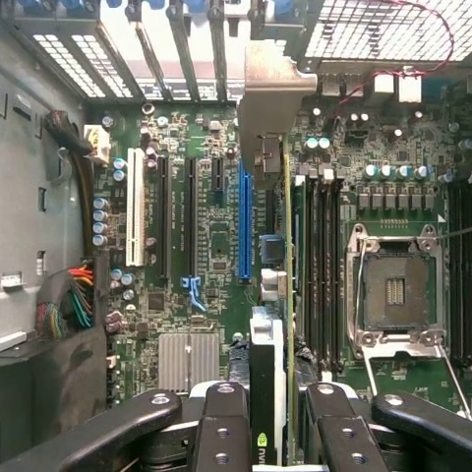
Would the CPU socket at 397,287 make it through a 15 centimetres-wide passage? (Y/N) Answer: Y
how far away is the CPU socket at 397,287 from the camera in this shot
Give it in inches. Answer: 11.7 inches
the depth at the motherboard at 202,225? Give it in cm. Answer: 29.5 centimetres
